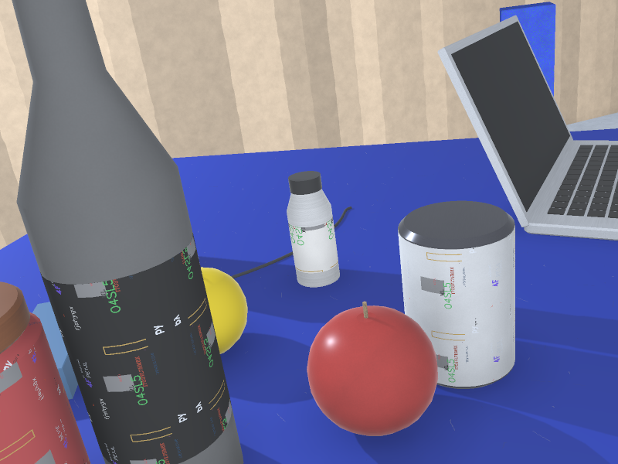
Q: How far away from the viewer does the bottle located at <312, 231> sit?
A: 53.5 centimeters
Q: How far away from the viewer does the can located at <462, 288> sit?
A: 35.9 centimeters
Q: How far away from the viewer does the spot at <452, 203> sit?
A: 40.6 centimeters
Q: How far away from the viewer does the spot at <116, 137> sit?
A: 25.8 centimeters
